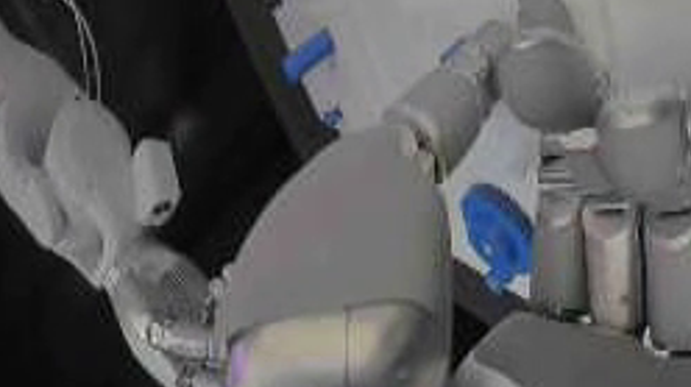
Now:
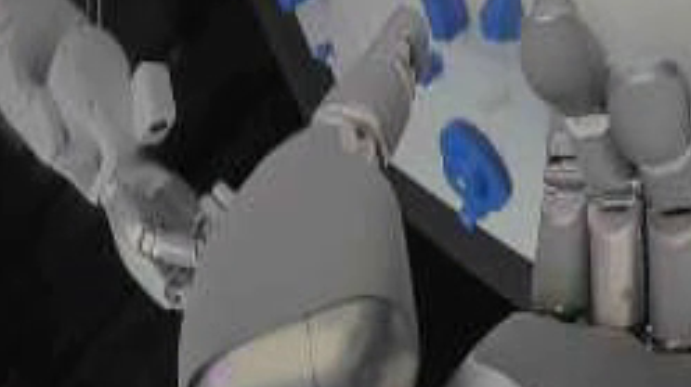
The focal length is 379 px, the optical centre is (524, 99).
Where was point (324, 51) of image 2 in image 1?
[332, 117]
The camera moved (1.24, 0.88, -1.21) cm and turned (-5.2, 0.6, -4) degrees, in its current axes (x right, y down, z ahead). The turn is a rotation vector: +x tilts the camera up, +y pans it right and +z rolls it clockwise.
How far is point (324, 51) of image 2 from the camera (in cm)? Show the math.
Same point in image 1: (332, 117)
Lens distortion: too large to triangulate
Estimated depth ≈ 31.3 cm
